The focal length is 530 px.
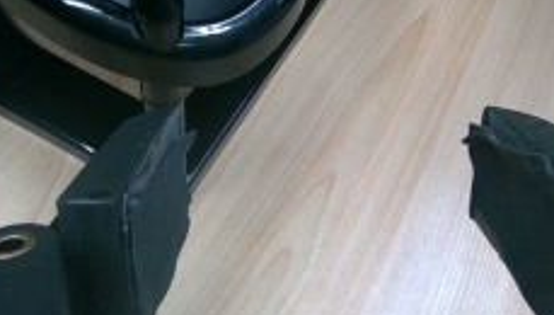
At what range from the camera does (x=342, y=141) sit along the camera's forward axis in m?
0.286

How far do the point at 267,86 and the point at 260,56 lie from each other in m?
0.106

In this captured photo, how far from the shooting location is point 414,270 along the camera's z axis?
25.4cm

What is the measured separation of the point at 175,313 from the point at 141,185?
16.1 cm

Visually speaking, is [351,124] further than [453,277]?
Yes

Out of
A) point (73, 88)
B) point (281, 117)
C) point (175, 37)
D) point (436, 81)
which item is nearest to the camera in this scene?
point (175, 37)

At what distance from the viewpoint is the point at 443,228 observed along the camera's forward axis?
10.56 inches

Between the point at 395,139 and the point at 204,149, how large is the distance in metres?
0.107

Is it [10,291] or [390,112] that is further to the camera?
[390,112]

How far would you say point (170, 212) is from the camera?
0.095 meters

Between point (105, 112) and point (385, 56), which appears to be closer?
point (105, 112)

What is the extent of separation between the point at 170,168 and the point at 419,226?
7.79 inches

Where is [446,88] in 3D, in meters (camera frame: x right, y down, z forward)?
(0.103, -0.042, 0.317)

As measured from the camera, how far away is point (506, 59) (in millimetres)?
337

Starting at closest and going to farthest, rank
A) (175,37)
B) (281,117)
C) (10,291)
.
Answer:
(10,291) → (175,37) → (281,117)

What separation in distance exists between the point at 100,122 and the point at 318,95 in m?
0.118

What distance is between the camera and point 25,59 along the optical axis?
272 mm

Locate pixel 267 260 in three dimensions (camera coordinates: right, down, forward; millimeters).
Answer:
(-4, 48, 246)

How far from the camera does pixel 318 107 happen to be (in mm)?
295

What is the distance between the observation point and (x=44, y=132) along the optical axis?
256 mm

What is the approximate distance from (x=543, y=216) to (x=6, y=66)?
10.39 inches

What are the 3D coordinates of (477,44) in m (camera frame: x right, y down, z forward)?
(0.132, -0.074, 0.340)

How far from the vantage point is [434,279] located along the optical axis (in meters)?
0.253
